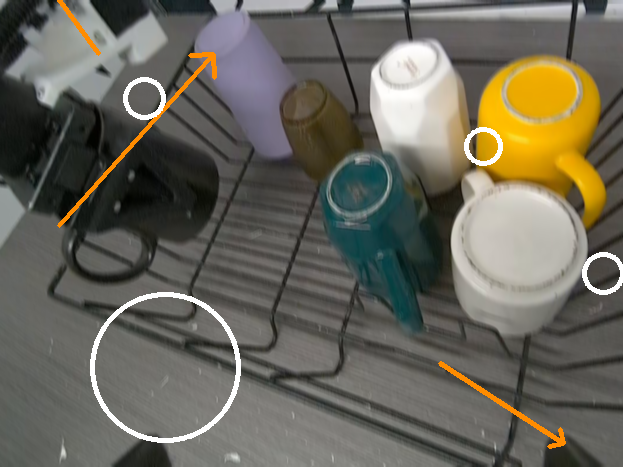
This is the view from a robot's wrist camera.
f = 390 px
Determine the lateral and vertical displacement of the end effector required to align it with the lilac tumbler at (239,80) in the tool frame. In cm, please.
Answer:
The move is 11 centimetres to the left and 4 centimetres up.
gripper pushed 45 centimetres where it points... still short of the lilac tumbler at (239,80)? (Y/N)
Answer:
N
